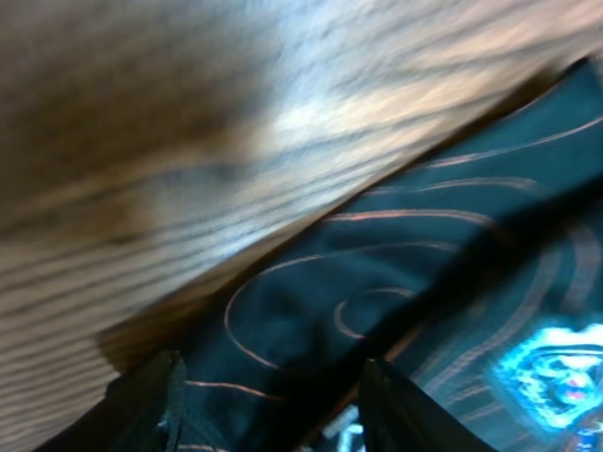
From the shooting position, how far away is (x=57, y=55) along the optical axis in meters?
0.09

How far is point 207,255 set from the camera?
0.12 metres

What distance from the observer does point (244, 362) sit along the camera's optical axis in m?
0.13

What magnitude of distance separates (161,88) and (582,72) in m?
0.12

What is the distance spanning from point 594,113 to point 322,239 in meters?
0.09

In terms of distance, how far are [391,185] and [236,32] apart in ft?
0.20

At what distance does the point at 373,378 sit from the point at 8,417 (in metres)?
0.12

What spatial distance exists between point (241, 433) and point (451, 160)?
0.374 ft

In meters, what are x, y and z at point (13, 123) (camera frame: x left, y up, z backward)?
(0.070, 0.025, -0.094)

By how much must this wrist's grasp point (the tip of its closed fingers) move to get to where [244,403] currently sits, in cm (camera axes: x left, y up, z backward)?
(1.2, -2.6, -4.2)

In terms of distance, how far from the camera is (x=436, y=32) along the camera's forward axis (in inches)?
4.36

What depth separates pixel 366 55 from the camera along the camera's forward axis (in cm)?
10.9

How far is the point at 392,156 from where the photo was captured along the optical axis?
0.12m

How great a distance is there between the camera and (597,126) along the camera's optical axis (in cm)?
13.1

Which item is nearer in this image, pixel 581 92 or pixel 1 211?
pixel 1 211

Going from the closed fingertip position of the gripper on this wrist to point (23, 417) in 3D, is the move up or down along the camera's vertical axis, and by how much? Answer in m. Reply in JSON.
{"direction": "down", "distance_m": 0.029}

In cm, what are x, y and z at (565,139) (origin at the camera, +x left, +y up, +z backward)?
(-8.2, 2.7, -13.1)

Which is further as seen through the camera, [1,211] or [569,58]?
[569,58]

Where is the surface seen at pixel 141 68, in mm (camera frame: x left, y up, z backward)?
(39, 38, -96)

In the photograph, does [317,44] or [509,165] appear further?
[509,165]

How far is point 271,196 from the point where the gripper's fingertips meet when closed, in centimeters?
4.8

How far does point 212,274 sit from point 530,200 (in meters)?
0.10

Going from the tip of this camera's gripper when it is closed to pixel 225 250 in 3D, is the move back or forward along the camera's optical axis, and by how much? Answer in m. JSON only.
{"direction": "forward", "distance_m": 0.026}

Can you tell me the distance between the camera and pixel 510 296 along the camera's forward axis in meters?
0.13

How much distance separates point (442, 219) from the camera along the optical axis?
5.24 inches
